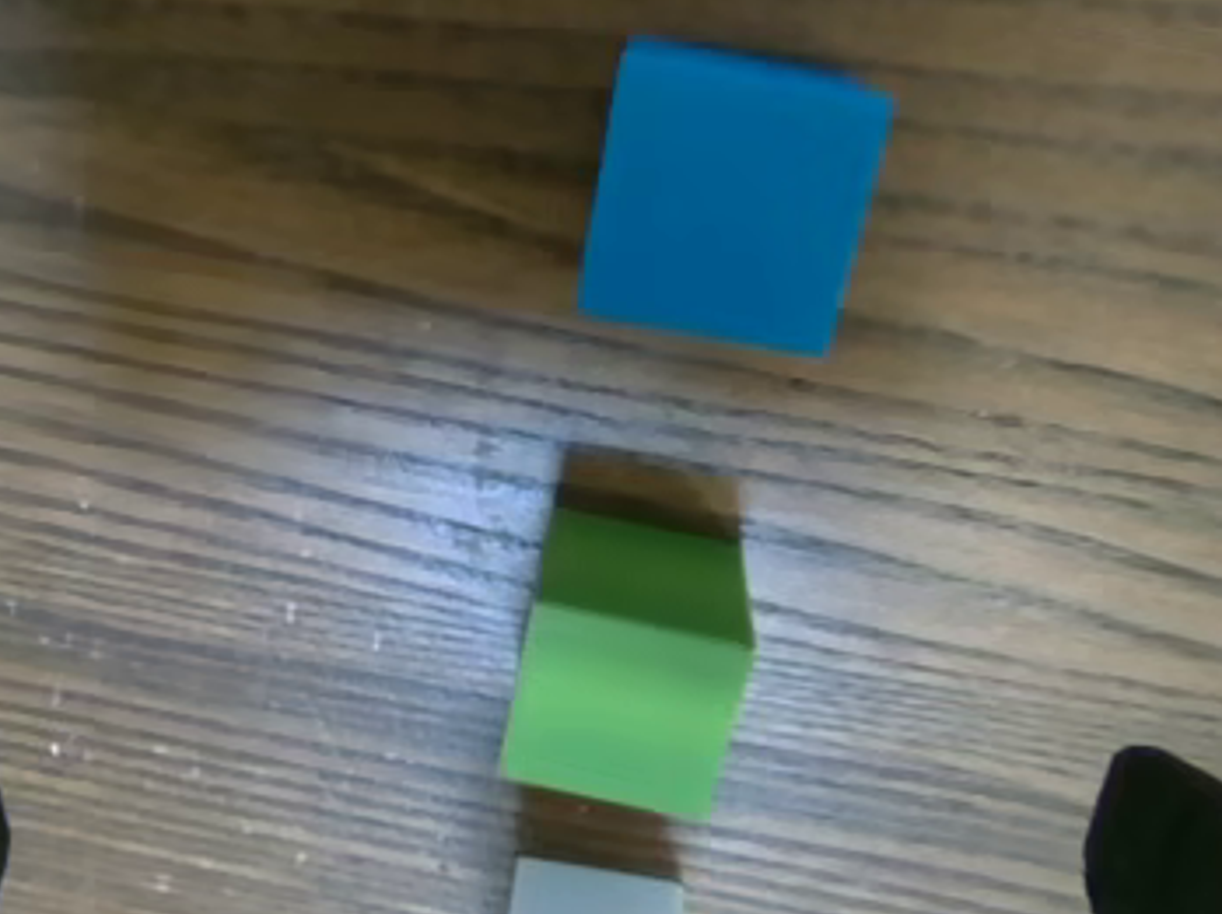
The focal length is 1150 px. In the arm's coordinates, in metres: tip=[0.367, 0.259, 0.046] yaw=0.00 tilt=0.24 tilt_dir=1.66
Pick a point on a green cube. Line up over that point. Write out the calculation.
Green cube: pixel (639, 621)
Spot straight below the gripper: (578, 583)
Error right in the image ≈ 0.007 m
Error up in the image ≈ -0.003 m
Image right, in the arm's axes = (cos(yaw), sin(yaw)) = (cos(0.00), sin(0.00)) = (1.000, 0.000)
Image up, in the arm's axes = (-sin(yaw), cos(yaw)) = (0.000, 1.000)
Move = error right × image right + error up × image up = 0.007 × (1.000, 0.000) + (-0.003) × (0.000, 1.000) = (0.007, -0.003) m
New position = tip + move = (0.367, 0.259) + (0.007, -0.003) = (0.374, 0.256) m
Distance to move = √(0.007² + (-0.003)²) = 0.008 m
Lined up to begin with (within 0.02 m)? 0.008 < 0.02, so yes
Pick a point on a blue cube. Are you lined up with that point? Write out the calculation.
Blue cube: pixel (740, 138)
Spot straight below the gripper: (578, 583)
Error right in the image ≈ 0.016 m
Error up in the image ≈ 0.050 m
Image right, in the arm's axes = (cos(yaw), sin(yaw)) = (cos(0.00), sin(0.00)) = (1.000, 0.000)
Image up, in the arm's axes = (-sin(yaw), cos(yaw)) = (0.000, 1.000)
Move = error right × image right + error up × image up = 0.016 × (1.000, 0.000) + 0.050 × (0.000, 1.000) = (0.016, 0.050) m
New position = tip + move = (0.367, 0.259) + (0.016, 0.050) = (0.383, 0.309) m
Distance to move = √(0.016² + 0.050²) = 0.052 m
Lined up (within 0.02 m)? 0.052 ≥ 0.02, so no
